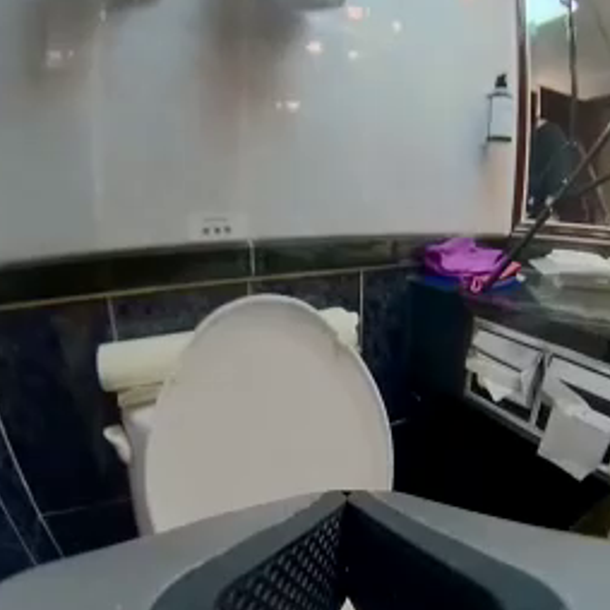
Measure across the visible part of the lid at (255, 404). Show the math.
True span ≈ 29.9 cm
Edge pixels: (154, 423), (374, 382)
Span in the image = sqrt((374 - 154)^2 + (423 - 382)^2) = 224 px
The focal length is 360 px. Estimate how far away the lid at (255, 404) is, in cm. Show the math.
Distance from the camera = focal length * true span / span in the image = 360 * 29.9 / 224 = 48.1 cm
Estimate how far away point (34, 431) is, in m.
0.49
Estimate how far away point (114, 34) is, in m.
0.41
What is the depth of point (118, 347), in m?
0.49
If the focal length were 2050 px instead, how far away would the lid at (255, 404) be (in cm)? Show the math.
Distance from the camera = focal length * true span / span in the image = 2050 * 29.9 / 224 = 273.6 cm
